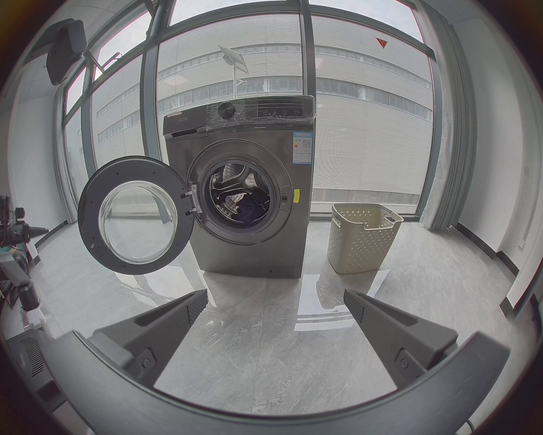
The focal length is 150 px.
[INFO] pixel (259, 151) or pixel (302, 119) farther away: pixel (259, 151)
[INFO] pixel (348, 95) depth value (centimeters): 88
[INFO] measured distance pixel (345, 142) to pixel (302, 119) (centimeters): 88
